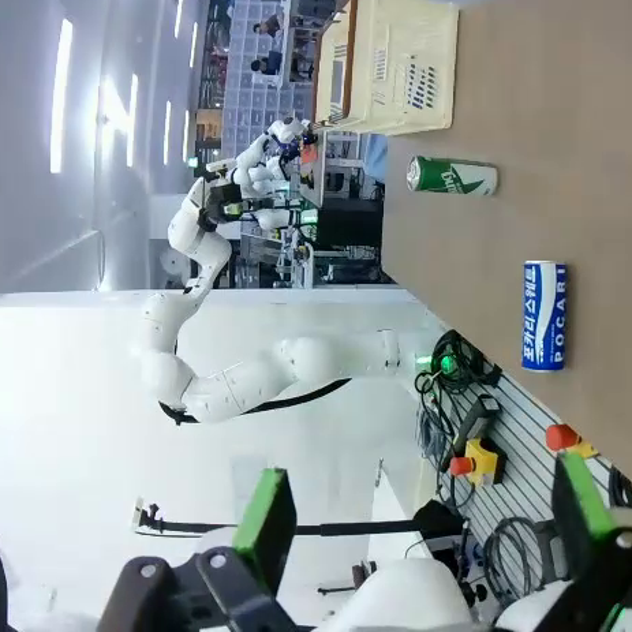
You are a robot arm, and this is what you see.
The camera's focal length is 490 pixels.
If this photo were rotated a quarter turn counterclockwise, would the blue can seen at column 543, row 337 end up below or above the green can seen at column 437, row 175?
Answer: above
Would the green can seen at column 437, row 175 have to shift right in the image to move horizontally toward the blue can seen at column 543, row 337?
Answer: yes
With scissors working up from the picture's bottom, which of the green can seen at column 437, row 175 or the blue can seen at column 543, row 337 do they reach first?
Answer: the blue can
